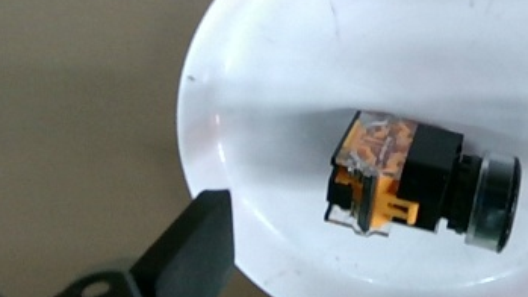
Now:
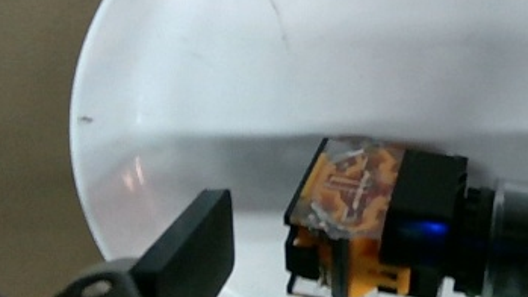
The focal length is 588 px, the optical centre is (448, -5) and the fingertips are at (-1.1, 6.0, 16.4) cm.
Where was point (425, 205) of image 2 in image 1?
[431, 162]
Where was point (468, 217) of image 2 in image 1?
[462, 172]
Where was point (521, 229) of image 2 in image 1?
[499, 185]
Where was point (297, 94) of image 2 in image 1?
[341, 76]
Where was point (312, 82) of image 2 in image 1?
[353, 68]
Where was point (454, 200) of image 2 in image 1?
[452, 162]
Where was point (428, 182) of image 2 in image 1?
[434, 148]
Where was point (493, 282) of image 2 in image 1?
[476, 223]
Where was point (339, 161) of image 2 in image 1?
[369, 127]
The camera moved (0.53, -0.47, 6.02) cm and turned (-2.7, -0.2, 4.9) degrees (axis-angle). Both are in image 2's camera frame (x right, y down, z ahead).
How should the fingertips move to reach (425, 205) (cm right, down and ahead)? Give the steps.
Same point in image 1: (431, 162)
Lens distortion: small
Corrected for the turn = (431, 162) rotated by (2.7, 0.2, -4.9) degrees = (446, 133)
Parallax in y = 133 - 205 = -72 px
Pixels from centre = 133 - (-5) = 138 px
Depth = (focal length * move down - pixels from centre * move ahead) / parallax = (588 * (-0.47) - 138 * 6.02) / (-72) = (-276.36 - 830.76) / (-72) = -1107.12 / (-72) = 15.4 cm
Right of the camera = (x - centre x) * depth / focal length = (425 - 448) * 15.4 / 588 = -0.6 cm
Down from the camera = (y - centre y) * depth / focal length = (205 - (-5)) * 15.4 / 588 = 5.5 cm
Offset = (right, down, depth) - fingertips = (-0.6, 5.5, 15.4) - (-1.1, 6.0, 16.4) = (0.5, -0.5, -1.0) cm
Is that point where the fingertips would close? yes
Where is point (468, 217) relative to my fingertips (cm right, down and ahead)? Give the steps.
Same point in image 1: (462, 172)
Lens distortion: small
Corrected for the turn = (462, 172) rotated by (2.7, 0.2, -4.9) degrees = (478, 140)
Parallax in y = 140 - 217 = -77 px
Pixels from centre = 140 - (-5) = 145 px
Depth = (focal length * move down - pixels from centre * move ahead) / parallax = (588 * (-0.47) - 145 * 6.02) / (-77) = (-276.36 - 872.9) / (-77) = -1149.26 / (-77) = 14.9 cm
Right of the camera = (x - centre x) * depth / focal length = (468 - 448) * 14.9 / 588 = 0.5 cm
Down from the camera = (y - centre y) * depth / focal length = (217 - (-5)) * 14.9 / 588 = 5.6 cm
Offset = (right, down, depth) - fingertips = (0.5, 5.6, 14.9) - (-1.1, 6.0, 16.4) = (1.6, -0.4, -1.5) cm
Is that point where the fingertips would close? yes
